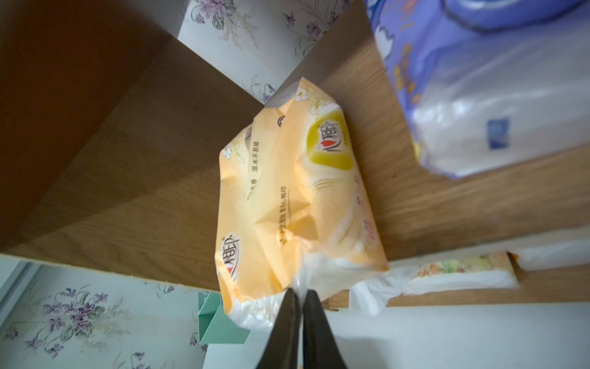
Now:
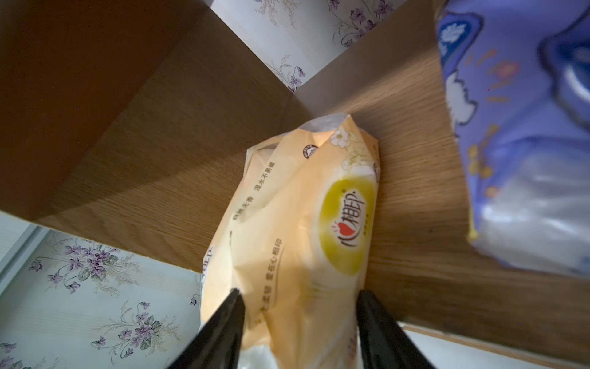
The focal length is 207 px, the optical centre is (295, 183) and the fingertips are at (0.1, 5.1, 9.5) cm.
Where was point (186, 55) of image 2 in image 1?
[155, 80]
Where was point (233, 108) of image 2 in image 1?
[207, 122]
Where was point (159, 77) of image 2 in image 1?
[128, 101]
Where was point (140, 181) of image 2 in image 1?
[117, 200]
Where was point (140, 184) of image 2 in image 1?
[117, 204]
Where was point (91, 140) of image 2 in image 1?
[61, 165]
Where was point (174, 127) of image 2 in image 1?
[149, 146]
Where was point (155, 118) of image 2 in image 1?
[128, 139]
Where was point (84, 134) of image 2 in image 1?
[53, 158]
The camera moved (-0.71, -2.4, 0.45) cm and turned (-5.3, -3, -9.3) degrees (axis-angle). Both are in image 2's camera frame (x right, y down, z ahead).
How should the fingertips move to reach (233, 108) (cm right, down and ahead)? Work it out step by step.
In image 1: (207, 122)
Lens distortion: small
With the camera's turn undone = (207, 122) rotated by (5.3, 3, 9.3) degrees = (229, 89)
Shift in y = 89 - 108 = -19 px
Pixels from centre = 89 - 183 = -94 px
Depth = (focal length * move down - pixels from centre * move ahead) / shift = (207 * (-2.4) - (-94) * 0.45) / (-19) = (-496.8 - (-42.3)) / (-19) = -454.5 / (-19) = 23.9 cm
Right of the camera: about -7.1 cm
Down from the camera: about -8.1 cm
From the fingertips = (right, down, depth) - fingertips = (-7.1, -8.1, 23.9) - (0.1, 5.1, 9.5) = (-7.2, -13.2, 14.4) cm
If I closed now, would that point be between the fingertips? no
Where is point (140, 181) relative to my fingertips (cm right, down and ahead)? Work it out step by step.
In image 1: (117, 200)
Lens distortion: small
With the camera's turn undone = (117, 200) rotated by (5.3, 3, 9.3) degrees = (136, 154)
Shift in y = 154 - 181 = -27 px
Pixels from centre = 154 - 183 = -29 px
Depth = (focal length * move down - pixels from centre * move ahead) / shift = (207 * (-2.4) - (-29) * 0.45) / (-27) = (-496.8 - (-13.05)) / (-27) = -483.75 / (-27) = 17.9 cm
Right of the camera = (x - centre x) * depth / focal length = (140 - 295) * 17.9 / 207 = -13.4 cm
Down from the camera = (y - centre y) * depth / focal length = (181 - 183) * 17.9 / 207 = -0.2 cm
From the fingertips = (right, down, depth) - fingertips = (-13.4, -0.2, 17.9) - (0.1, 5.1, 9.5) = (-13.5, -5.3, 8.4) cm
If I closed now, would that point be between the fingertips? no
